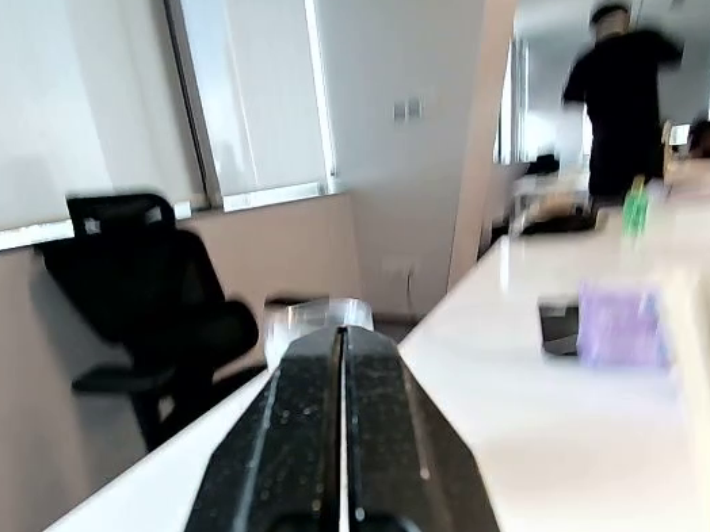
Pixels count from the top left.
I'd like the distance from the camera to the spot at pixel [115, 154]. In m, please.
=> About 1.40 m.
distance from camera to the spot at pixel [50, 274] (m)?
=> About 0.97 m.
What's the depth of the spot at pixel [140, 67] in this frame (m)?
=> About 1.49 m.
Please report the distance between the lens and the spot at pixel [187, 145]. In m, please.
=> About 1.66 m.
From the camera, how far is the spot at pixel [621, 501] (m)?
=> About 0.32 m.
